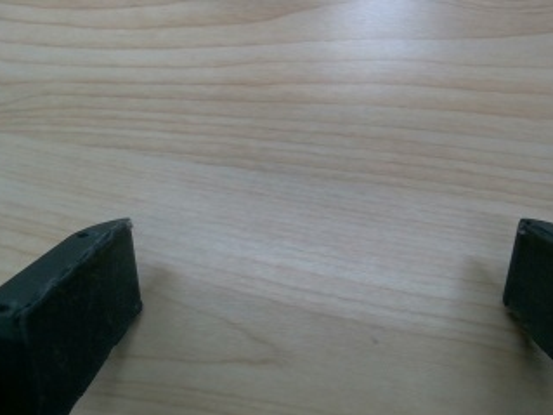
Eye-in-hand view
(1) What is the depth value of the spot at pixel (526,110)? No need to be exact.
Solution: 12 centimeters
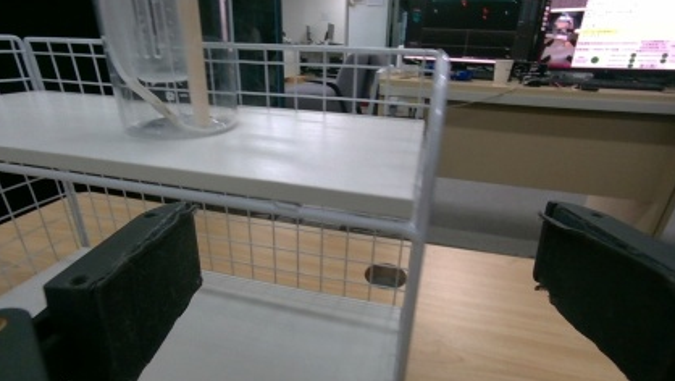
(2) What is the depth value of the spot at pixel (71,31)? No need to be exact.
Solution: 119 centimeters
